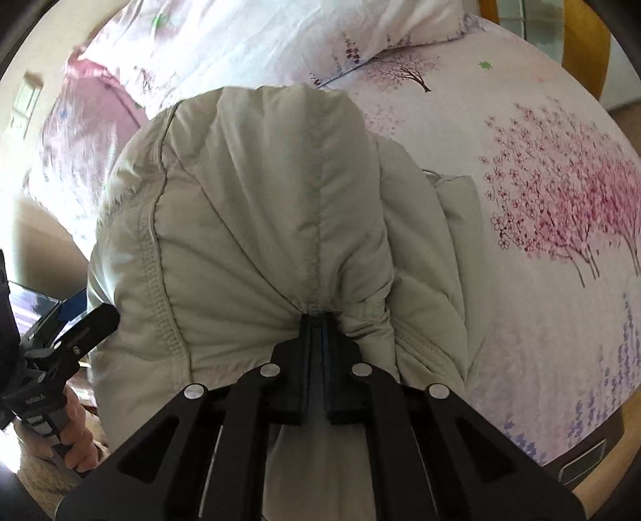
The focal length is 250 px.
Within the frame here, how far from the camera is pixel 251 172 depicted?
0.112 m

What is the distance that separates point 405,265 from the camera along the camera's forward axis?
11.5cm

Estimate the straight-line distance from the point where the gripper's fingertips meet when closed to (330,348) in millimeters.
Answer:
42

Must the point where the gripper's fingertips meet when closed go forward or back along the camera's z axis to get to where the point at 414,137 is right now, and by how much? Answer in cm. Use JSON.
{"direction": "forward", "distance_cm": 7.7}

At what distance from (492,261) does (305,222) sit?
142mm

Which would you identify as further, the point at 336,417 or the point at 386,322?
the point at 386,322

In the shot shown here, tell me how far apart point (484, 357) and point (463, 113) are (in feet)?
0.753

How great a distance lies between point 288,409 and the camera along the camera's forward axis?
6.3 centimetres

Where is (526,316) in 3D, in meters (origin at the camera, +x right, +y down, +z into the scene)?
(0.148, 0.038, 0.125)

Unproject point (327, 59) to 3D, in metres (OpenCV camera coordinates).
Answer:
(0.013, -0.269, 0.244)

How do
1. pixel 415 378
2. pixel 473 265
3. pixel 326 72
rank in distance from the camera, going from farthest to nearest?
pixel 326 72 → pixel 473 265 → pixel 415 378

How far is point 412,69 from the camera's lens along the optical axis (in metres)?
0.233

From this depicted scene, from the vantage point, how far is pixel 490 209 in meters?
0.156

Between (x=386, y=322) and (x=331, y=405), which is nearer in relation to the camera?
(x=331, y=405)

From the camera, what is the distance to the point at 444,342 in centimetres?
10.1

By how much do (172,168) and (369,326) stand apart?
0.145 m

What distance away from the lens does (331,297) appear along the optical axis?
0.105 meters

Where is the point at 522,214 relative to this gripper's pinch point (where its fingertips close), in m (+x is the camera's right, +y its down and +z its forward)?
(0.161, -0.075, 0.013)

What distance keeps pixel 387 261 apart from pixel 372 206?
2.5 cm

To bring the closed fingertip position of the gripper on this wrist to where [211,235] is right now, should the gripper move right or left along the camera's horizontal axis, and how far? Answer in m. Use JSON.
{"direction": "left", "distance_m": 0.056}

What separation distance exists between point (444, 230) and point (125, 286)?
0.195 meters

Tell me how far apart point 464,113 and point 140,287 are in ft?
1.036

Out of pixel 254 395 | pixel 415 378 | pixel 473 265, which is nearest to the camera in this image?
pixel 254 395

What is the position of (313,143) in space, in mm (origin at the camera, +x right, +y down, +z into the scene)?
(-2, -53, 100)

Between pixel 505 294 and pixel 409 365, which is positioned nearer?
pixel 409 365

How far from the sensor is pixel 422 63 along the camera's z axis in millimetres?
229

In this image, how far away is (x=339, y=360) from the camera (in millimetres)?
81
